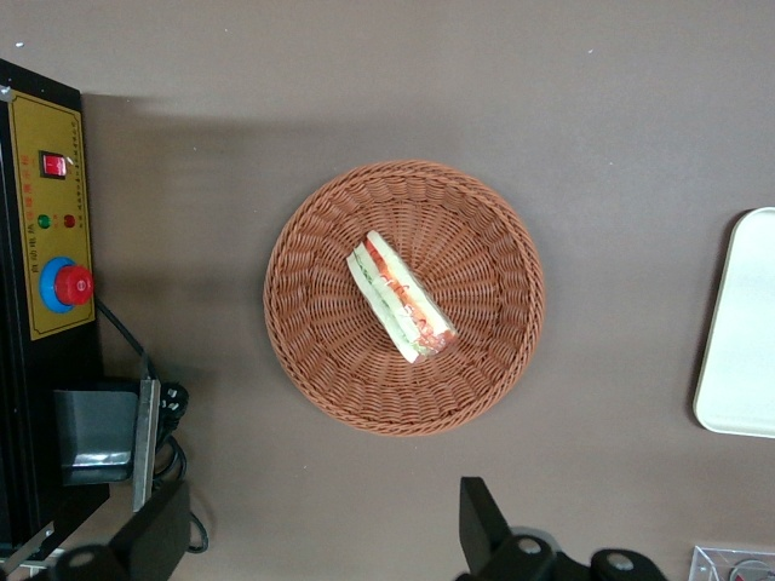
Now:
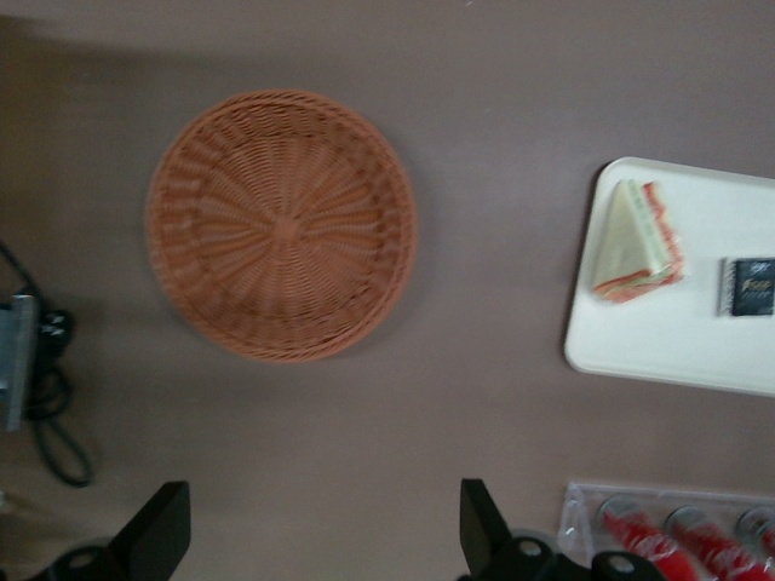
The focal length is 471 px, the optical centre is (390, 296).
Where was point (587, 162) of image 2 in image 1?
[721, 212]
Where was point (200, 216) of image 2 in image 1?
[312, 286]
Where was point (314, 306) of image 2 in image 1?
[430, 374]
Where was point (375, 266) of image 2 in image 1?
[495, 332]
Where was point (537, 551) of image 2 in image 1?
on the gripper
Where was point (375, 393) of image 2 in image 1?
[491, 458]
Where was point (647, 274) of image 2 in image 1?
out of view
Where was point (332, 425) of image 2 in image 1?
[446, 490]
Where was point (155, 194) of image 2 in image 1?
[273, 272]
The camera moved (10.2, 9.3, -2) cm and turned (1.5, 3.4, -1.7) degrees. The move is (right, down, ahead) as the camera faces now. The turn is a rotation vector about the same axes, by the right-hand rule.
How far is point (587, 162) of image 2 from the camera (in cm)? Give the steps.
In image 1: (721, 212)
Lens distortion: small
Corrected for the turn = (721, 212) rotated by (-1.5, -3.4, 1.7) degrees = (682, 237)
Shift in x = 682 - 587 = 95 px
Pixels from centre = 682 - 390 = 292 px
Depth = (focal length · move right - pixels from centre · move ahead) / shift = (471 · 10.2 - 292 · (-2)) / 95 = (4804.2 - (-584)) / 95 = 5388.2 / 95 = 56.7 cm
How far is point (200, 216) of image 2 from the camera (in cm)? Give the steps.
In image 1: (312, 286)
Lens distortion: small
Corrected for the turn = (312, 286) rotated by (-1.5, -3.4, 1.7) degrees = (283, 296)
Shift in x = 283 - 200 = 83 px
Pixels from centre = 283 - 390 = -107 px
Depth = (focal length · move right - pixels from centre · move ahead) / shift = (471 · 10.2 - (-107) · (-2)) / 83 = (4804.2 - 214) / 83 = 4590.2 / 83 = 55.3 cm
